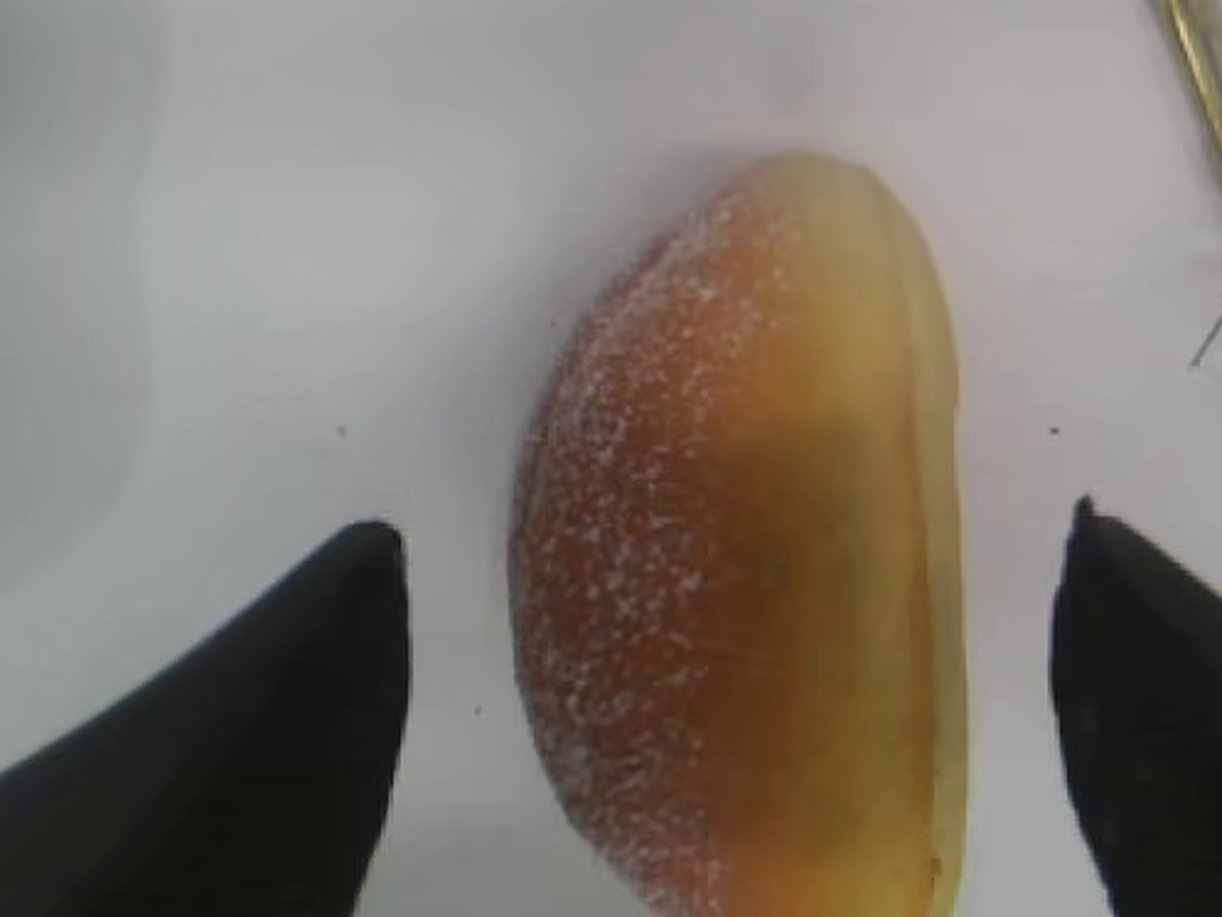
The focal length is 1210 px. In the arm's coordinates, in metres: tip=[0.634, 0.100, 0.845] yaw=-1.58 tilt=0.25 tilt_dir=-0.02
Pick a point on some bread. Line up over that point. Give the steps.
Bread: pixel (738, 628)
Going straight down, the gripper lands at: (729, 534)
Error right in the picture ~ 0.002 m
Error up in the picture ~ -0.011 m
Picture right, in the arm's axes = (cos(yaw), sin(yaw)) = (cos(-1.58), sin(-1.58)) = (-0.009, -1.000)
Picture up, in the arm's axes = (-sin(yaw), cos(yaw)) = (1.000, -0.009)
Move = error right * picture right + error up * picture up = 0.002 * (-0.009, -1.000) + (-0.011) * (1.000, -0.009) = (-0.011, -0.002) m
Target = tip + move = (0.634, 0.100) + (-0.011, -0.002) = (0.623, 0.098) m
Length of the move = sqrt((-0.011)**2 + (-0.002)**2) = 0.011 m
Lined up to begin with (within 0.02 m)? 0.011 < 0.02, so yes
